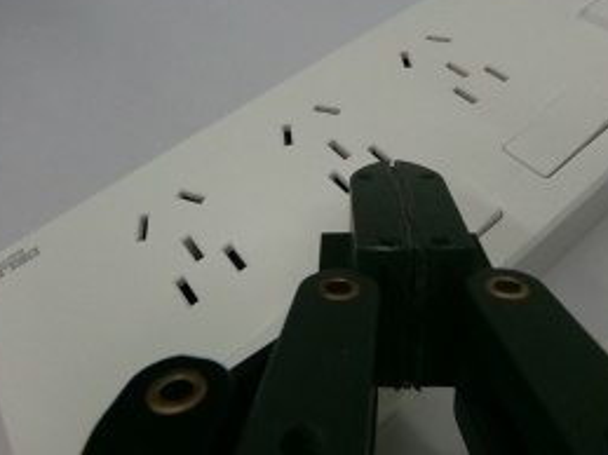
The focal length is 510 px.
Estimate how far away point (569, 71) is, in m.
0.14
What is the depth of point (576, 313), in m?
0.12
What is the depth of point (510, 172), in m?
0.12
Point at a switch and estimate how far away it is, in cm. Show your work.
Pixel: (576, 120)
Edges: (545, 113), (579, 152)
Size in pixels = sqrt((579 - 545)^2 + (152 - 113)^2) = 52 px
Real size ≈ 1.4 cm
Distance = focal length * real size / size in pixels = 510 * 1.4 / 52 = 13.7 cm
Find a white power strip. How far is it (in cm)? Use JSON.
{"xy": [534, 85], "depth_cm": 13.9}
